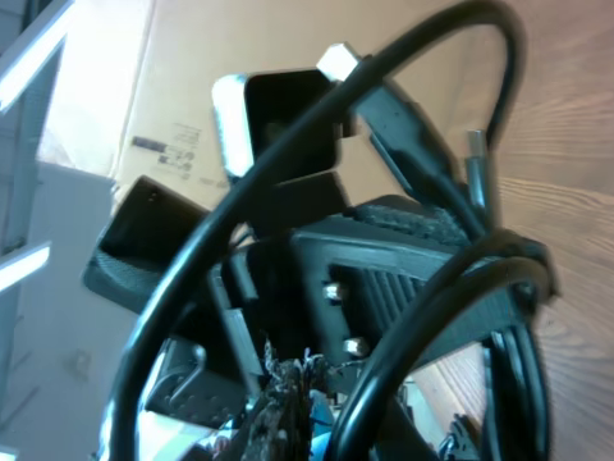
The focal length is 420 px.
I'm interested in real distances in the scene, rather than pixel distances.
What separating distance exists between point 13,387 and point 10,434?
1.452ft

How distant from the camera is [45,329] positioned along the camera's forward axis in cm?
360.1

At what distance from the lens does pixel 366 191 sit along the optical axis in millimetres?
954

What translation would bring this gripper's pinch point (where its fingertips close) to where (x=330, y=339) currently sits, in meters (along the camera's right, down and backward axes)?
(0.002, 0.007, -0.061)

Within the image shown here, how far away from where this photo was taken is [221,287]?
15.7 cm

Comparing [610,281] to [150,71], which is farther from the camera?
[150,71]

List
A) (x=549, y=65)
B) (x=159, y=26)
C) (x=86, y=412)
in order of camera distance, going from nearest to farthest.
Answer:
(x=549, y=65) → (x=159, y=26) → (x=86, y=412)

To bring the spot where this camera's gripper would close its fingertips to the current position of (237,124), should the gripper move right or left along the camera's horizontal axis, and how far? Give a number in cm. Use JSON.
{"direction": "left", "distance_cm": 3.3}

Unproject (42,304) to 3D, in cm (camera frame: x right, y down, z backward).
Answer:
(-215.5, 60.3, -355.9)

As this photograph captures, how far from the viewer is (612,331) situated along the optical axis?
40.3cm

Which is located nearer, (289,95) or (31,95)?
(289,95)

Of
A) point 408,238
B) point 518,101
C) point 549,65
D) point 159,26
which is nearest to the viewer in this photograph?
point 408,238

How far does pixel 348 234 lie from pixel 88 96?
90.1cm

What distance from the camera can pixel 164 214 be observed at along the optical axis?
21.7cm

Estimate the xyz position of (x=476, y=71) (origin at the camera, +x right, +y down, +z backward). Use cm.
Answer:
(35.7, -33.5, -84.3)

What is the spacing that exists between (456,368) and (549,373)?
211 mm

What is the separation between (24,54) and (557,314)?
307.9 cm

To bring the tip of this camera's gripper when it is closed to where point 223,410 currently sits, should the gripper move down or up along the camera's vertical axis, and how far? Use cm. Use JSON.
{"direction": "down", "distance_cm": 7.8}

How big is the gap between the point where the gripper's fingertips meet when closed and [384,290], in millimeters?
55

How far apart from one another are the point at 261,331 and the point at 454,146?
0.815 metres

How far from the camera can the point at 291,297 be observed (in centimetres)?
16.0

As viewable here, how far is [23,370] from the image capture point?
3.661 metres

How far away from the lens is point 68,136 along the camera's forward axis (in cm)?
87.9

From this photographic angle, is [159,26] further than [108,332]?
No

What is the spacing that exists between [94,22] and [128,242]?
2.730 ft

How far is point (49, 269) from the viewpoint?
3.507 meters

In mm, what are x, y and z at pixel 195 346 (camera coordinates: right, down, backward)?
(-65, 68, -248)
